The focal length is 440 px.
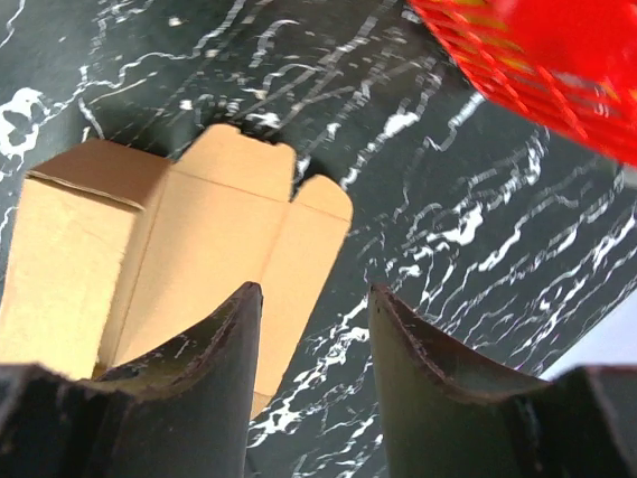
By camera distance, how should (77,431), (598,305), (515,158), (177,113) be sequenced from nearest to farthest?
(77,431), (177,113), (515,158), (598,305)

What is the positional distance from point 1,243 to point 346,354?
0.952 feet

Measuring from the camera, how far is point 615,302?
20.33 inches

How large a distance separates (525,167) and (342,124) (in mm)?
182

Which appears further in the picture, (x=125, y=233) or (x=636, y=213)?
(x=636, y=213)

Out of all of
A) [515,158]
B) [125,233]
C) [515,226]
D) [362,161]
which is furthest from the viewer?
[515,226]

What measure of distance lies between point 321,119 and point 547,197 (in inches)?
9.49

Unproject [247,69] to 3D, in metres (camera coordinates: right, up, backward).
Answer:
(-0.046, 0.110, -0.285)

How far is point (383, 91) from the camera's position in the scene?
1.045ft

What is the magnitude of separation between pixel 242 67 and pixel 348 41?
75 millimetres

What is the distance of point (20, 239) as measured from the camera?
0.203 meters

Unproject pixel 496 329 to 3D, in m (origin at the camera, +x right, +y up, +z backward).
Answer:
(0.192, -0.098, -0.470)

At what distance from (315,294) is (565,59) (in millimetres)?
245

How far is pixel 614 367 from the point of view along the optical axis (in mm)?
35

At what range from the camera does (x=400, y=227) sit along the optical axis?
0.375 meters

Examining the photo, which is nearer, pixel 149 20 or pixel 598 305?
pixel 149 20

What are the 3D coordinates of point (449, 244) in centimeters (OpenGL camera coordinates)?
(11.9, -0.5, -39.9)

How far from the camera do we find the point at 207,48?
27.2cm

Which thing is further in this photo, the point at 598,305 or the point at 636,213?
the point at 598,305

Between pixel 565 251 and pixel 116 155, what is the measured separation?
427 mm

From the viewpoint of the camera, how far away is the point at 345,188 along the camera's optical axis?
1.126 ft

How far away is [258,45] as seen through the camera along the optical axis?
0.280 metres

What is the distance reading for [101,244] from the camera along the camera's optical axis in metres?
0.208
